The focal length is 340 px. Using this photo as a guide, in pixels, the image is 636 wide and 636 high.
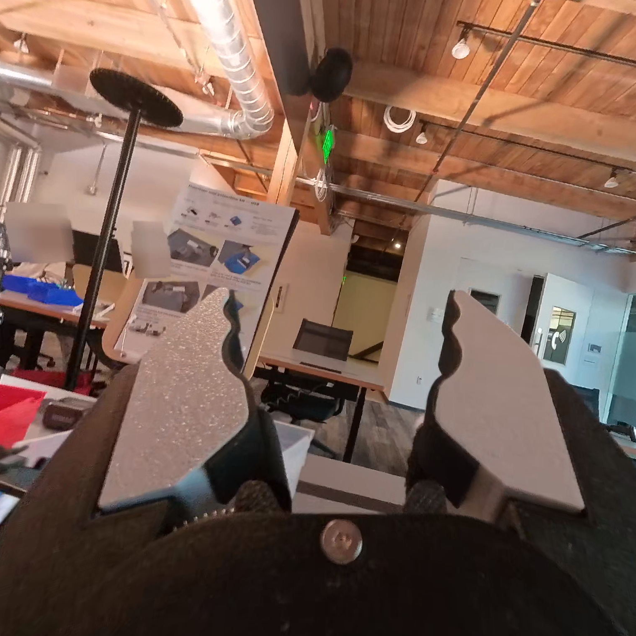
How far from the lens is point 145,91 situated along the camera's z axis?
5.285ft

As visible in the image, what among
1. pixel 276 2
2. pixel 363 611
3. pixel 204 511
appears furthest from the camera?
pixel 276 2

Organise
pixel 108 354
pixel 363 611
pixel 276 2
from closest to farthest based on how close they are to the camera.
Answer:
pixel 363 611, pixel 108 354, pixel 276 2

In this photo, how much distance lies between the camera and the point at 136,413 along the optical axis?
0.08m

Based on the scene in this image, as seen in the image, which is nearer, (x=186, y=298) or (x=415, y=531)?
(x=415, y=531)

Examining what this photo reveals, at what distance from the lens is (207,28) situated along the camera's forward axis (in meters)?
2.12

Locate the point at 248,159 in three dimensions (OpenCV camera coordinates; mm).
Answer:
(-951, -2234, 4759)

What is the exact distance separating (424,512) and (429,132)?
179.15 inches

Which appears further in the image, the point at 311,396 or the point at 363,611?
the point at 311,396

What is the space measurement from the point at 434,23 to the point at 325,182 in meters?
2.21

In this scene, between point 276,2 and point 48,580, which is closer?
point 48,580

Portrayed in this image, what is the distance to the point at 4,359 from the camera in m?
2.52

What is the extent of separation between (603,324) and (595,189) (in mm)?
1958

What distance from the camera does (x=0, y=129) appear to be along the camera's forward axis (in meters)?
4.62

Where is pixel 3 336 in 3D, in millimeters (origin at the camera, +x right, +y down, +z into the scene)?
(-2114, 123, 2448)

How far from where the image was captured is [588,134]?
2860mm

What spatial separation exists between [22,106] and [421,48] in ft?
15.62

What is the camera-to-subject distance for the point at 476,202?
186.98 inches

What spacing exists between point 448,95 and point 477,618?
12.417ft

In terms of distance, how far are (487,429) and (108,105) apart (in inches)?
181.19

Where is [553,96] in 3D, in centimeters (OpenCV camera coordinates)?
(212.9, -199.9, 281.8)

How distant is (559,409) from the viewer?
2.88 inches

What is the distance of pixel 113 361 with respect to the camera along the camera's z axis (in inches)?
78.17
